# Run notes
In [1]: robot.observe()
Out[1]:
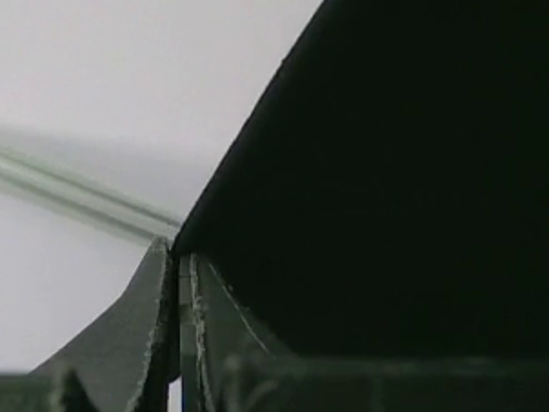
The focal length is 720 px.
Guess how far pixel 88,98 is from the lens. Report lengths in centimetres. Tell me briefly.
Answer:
It's roughly 64.0 centimetres from the lens.
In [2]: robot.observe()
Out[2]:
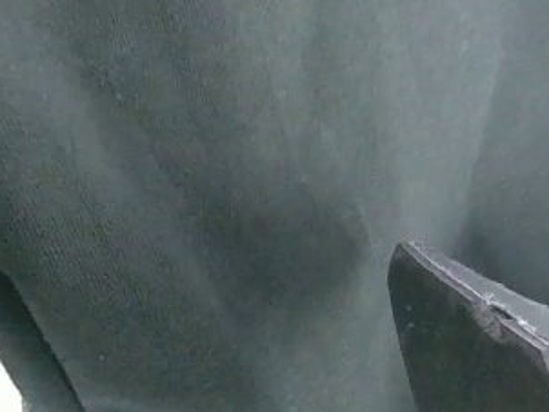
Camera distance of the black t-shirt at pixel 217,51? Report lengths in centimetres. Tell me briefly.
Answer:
I'd estimate 14.1 centimetres.
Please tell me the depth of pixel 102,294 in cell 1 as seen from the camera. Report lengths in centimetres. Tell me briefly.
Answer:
I'd estimate 62.9 centimetres.
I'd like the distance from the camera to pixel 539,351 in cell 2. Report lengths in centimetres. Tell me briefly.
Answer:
Somewhere near 9.5 centimetres.
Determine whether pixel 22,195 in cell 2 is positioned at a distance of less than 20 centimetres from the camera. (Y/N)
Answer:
Y.
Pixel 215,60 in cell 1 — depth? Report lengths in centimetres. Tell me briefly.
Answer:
Roughly 61.7 centimetres.
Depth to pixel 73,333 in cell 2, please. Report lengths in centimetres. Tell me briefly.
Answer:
Pixel 73,333 in cell 2 sits about 13.3 centimetres away.
